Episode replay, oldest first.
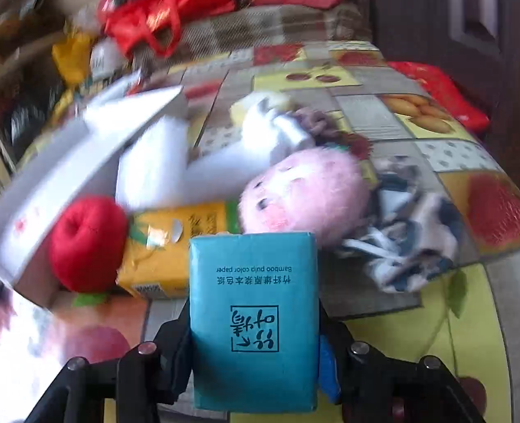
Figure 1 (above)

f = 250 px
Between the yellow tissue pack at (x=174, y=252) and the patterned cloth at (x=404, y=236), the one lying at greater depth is the yellow tissue pack.
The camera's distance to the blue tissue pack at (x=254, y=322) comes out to 3.2 in.
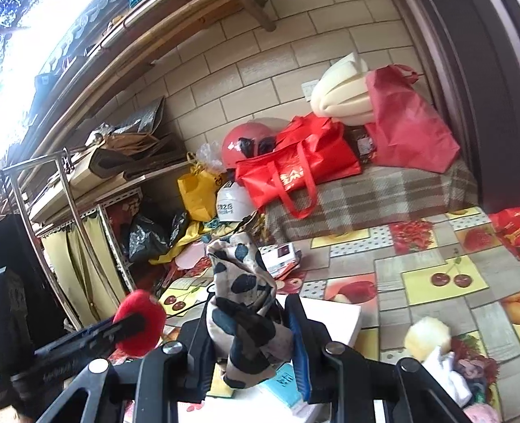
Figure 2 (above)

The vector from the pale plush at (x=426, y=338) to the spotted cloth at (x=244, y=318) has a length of 12.0 in.
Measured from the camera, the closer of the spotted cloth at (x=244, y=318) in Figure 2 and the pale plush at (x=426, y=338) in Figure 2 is the spotted cloth.
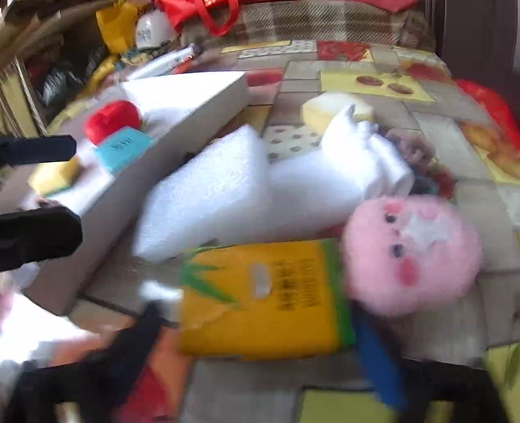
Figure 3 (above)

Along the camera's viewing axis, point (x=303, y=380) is 3.7 in out.
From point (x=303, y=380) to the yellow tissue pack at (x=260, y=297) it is 1.8 in.
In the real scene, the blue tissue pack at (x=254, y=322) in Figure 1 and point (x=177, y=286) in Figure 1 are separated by 2.2 in, point to point.
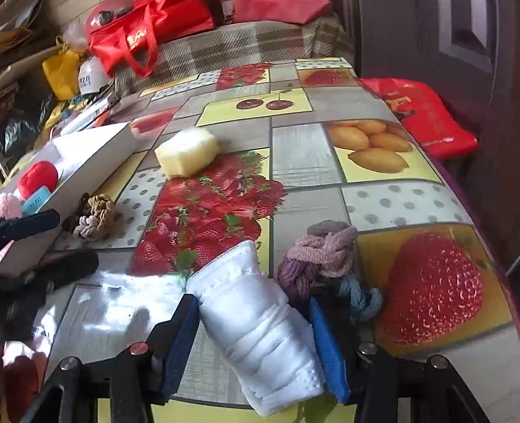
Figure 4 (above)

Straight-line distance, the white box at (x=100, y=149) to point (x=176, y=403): 10.9 in.
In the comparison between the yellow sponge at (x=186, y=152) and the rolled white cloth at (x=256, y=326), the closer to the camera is the rolled white cloth.
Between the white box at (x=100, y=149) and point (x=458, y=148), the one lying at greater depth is point (x=458, y=148).
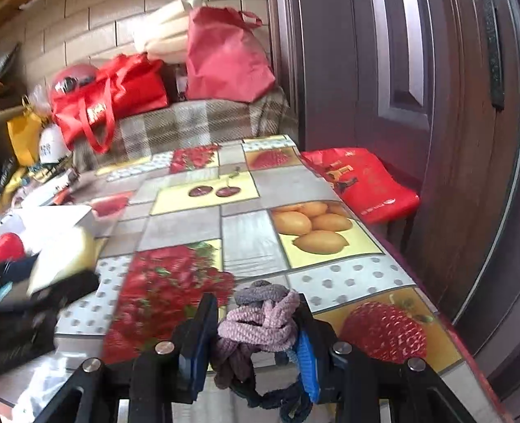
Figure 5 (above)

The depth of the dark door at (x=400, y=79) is 19.3 in.
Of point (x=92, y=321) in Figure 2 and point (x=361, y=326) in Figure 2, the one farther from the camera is point (x=92, y=321) in Figure 2.
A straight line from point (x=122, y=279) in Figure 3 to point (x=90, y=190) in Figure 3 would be 4.9 in long.
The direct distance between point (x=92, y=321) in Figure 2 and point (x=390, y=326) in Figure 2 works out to 73.5 in.
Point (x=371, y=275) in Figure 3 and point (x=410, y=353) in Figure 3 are 2.1 in apart.
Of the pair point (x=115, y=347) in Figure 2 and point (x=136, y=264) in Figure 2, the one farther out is point (x=136, y=264) in Figure 2.
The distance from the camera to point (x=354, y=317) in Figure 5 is 6.5 in.
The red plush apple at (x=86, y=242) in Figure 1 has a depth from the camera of 4.8 in.
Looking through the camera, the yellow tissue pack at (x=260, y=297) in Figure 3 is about 3.8 in away.
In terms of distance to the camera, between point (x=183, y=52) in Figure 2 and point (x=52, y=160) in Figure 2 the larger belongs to point (x=183, y=52) in Figure 2.
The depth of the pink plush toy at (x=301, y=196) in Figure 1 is 4.5 in.
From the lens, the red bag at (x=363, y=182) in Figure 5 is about 23.7 in away.
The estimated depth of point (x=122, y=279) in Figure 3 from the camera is 5.6 in.
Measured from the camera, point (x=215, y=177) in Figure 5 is 17.7 in away.
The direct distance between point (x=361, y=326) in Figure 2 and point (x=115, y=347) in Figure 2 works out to 13.8 in.
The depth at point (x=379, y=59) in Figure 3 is 14.9 in.
